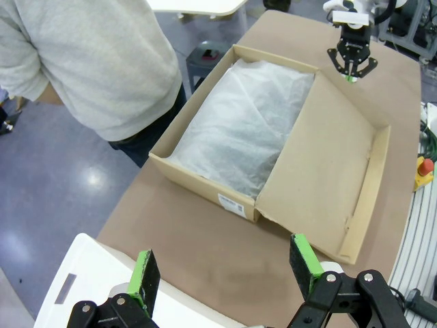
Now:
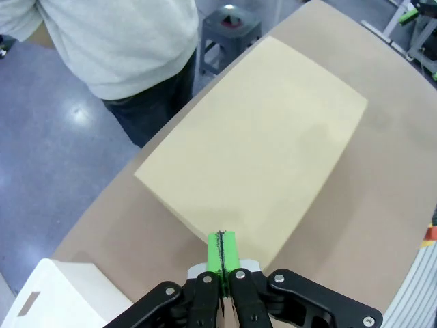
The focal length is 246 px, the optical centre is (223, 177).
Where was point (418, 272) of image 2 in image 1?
[429, 209]
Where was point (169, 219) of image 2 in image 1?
[183, 199]
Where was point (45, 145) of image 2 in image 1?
[67, 202]
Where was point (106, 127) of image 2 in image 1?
[121, 174]
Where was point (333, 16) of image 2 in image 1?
[284, 19]
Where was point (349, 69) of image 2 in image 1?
[306, 55]
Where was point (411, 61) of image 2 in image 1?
[384, 44]
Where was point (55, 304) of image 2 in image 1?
[91, 295]
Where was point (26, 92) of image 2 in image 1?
[40, 158]
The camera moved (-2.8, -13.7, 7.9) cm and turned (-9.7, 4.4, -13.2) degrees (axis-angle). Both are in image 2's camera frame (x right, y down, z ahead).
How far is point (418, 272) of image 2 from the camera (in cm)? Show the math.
Same point in image 1: (429, 209)
Lens distortion: too large to triangulate
Depth by eye ≈ 47.6 cm
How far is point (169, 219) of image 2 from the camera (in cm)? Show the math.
Same point in image 1: (183, 199)
Lens distortion: small
Corrected for the turn = (183, 199) rotated by (9.7, -4.4, 13.2) degrees = (164, 146)
Disparity in y = 146 - 219 = -73 px
Pixels from centre = 146 - 177 = -31 px
Depth = (focal length * move down - pixels from centre * move ahead) / disparity = (246 * (-13.7) - (-31) * 7.9) / (-73) = (-3370.2 - (-244.9)) / (-73) = -3125.3 / (-73) = 42.8 cm
